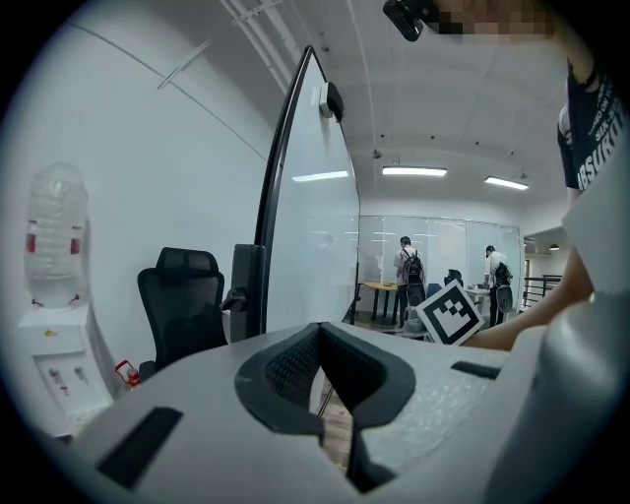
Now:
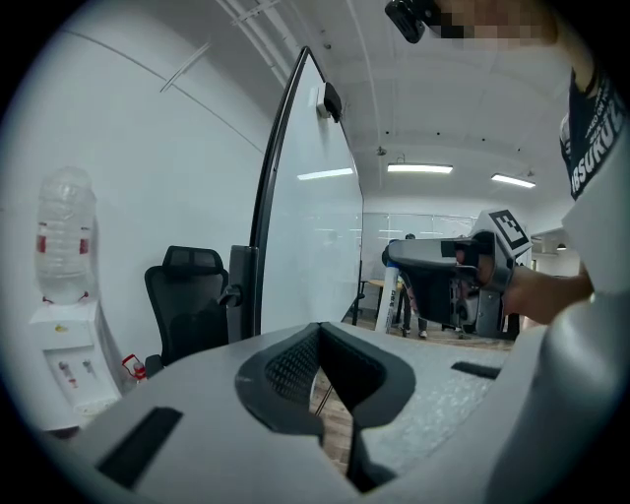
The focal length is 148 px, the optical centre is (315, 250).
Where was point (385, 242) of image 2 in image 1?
[380, 244]
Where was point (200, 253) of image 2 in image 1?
[194, 255]
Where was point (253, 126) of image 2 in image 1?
[250, 127]
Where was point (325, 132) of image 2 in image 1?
[327, 131]
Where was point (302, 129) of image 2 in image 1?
[307, 127]
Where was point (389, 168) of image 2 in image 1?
[384, 171]
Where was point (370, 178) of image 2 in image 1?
[365, 181]
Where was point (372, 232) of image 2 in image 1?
[367, 235]
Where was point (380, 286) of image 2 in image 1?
[376, 289]
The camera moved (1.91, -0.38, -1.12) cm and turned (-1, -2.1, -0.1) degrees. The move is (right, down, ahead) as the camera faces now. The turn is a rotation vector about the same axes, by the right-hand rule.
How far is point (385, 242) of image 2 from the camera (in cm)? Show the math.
Match in image 1: (380, 244)
Lens distortion: small
With the camera's turn undone = (380, 244) rotated by (1, 2.1, 0.1) degrees = (387, 241)
Parallax in x = 387 - 385 = 2 px, too small to triangulate
Depth ≈ 335.2 cm
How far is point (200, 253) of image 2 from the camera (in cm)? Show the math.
Match in image 1: (194, 255)
Lens distortion: too large to triangulate
Depth ≈ 74.9 cm
